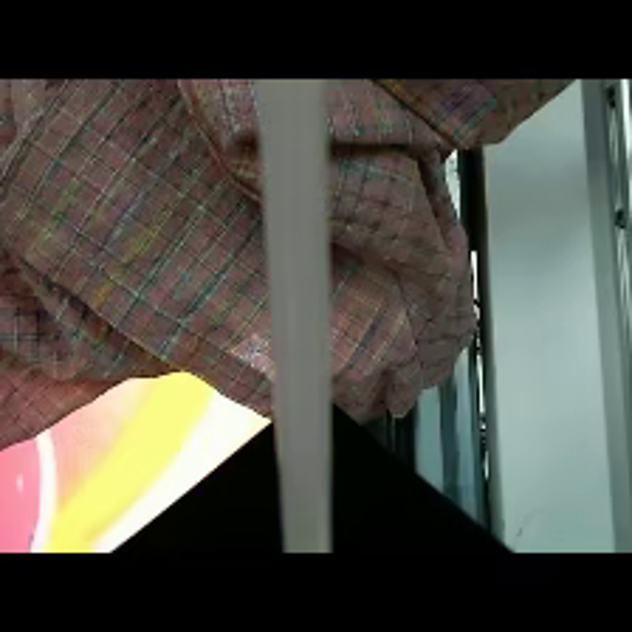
Is the spot at (x=481, y=280) more than 200 mm from where the picture was taken? Return a boolean.
True
Is the spot at (x=503, y=210) more than 900 mm from where the picture was taken? Return a boolean.
False
Is the spot at (x=514, y=523) more than 200 mm from where the picture was taken? Return a boolean.
True
